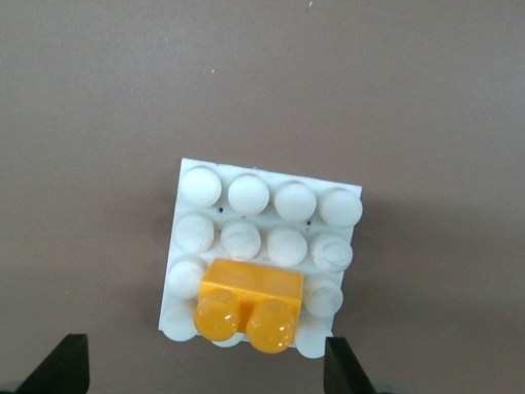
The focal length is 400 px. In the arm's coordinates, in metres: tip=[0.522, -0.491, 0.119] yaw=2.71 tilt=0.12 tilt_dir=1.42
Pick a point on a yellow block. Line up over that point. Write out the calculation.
Yellow block: pixel (244, 297)
Spot straight below the gripper: (212, 246)
Gap right in the picture ≈ 0.020 m
Gap up in the picture ≈ -0.018 m
Picture right, in the arm's axes = (cos(yaw), sin(yaw)) = (cos(2.71), sin(2.71)) = (-0.908, 0.418)
Picture up, in the arm's axes = (-sin(yaw), cos(yaw)) = (-0.418, -0.908)
Move = gap right · picture right + gap up · picture up = 0.020 · (-0.908, 0.418) + (-0.018) · (-0.418, -0.908) = (-0.011, 0.025) m
New position = tip + move = (0.522, -0.491) + (-0.011, 0.025) = (0.511, -0.466) m
Length of the move = √((-0.011)² + 0.025²) = 0.027 m
Already lined up (within 0.02 m)? 0.027 ≥ 0.02, so no
